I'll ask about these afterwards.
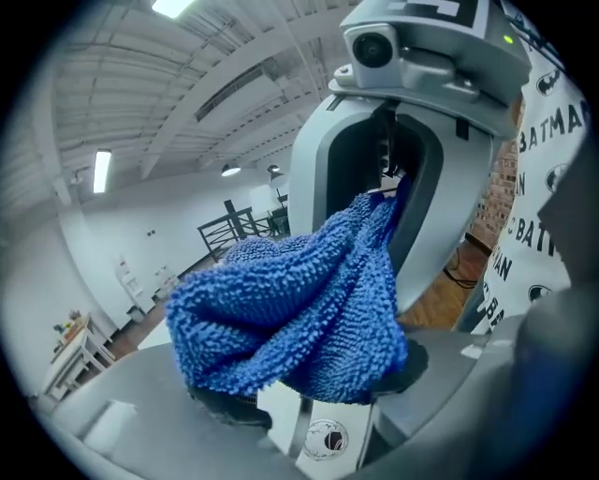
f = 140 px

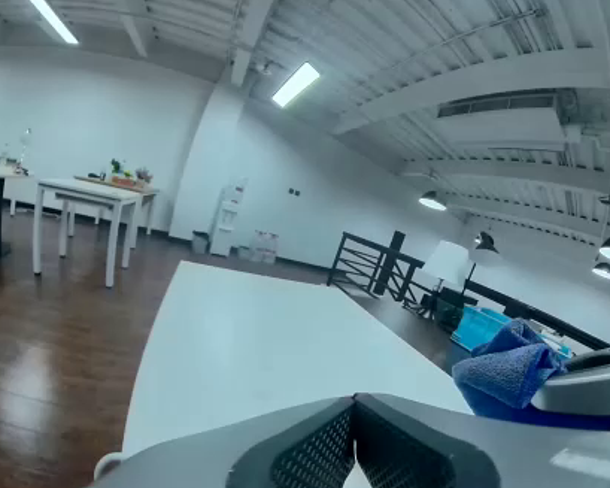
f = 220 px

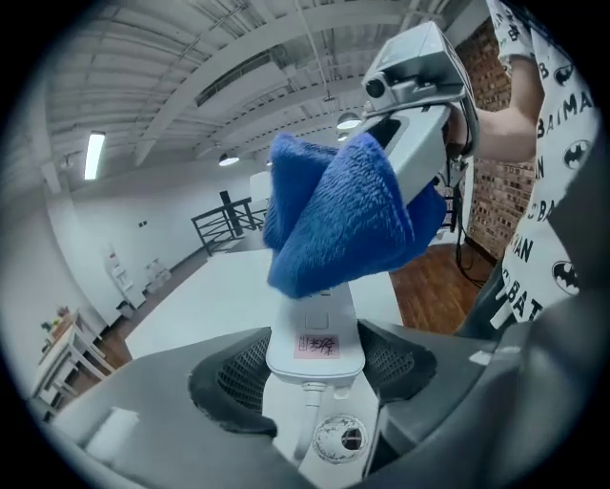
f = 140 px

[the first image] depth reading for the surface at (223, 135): 2.70 meters
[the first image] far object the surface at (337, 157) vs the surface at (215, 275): The surface at (337, 157)
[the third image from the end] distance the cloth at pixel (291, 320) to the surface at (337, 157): 0.11 meters
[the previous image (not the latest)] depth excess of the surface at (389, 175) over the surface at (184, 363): 4.30 meters
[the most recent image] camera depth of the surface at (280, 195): 0.07 meters
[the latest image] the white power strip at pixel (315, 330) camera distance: 0.08 meters
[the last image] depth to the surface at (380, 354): 0.06 meters
